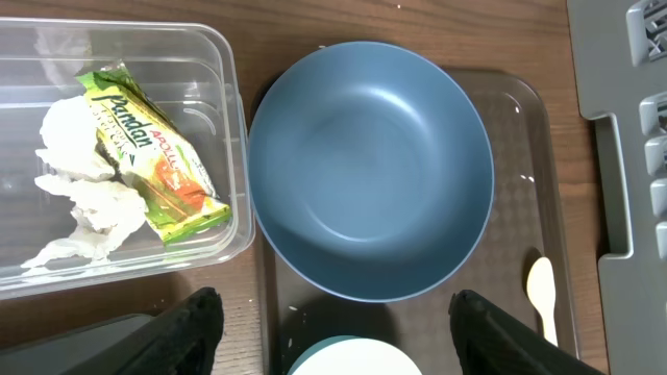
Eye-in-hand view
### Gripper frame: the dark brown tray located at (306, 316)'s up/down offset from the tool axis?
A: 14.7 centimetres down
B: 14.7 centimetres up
A

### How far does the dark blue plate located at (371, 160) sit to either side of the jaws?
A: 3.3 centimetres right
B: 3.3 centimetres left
A

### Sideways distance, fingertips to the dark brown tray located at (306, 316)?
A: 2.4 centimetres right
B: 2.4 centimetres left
B

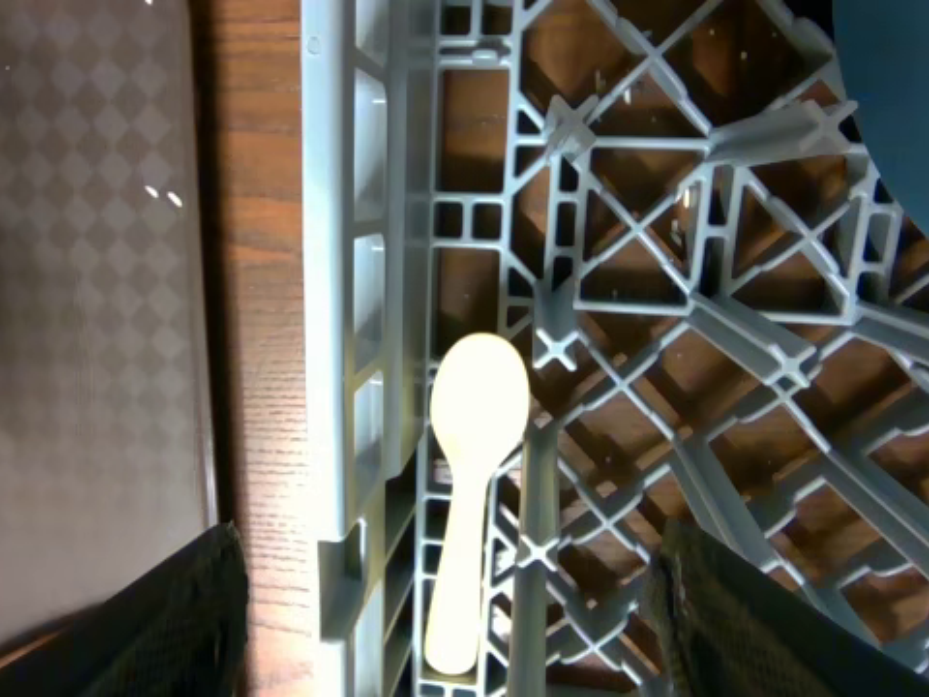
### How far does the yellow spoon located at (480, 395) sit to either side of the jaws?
1.3 centimetres right

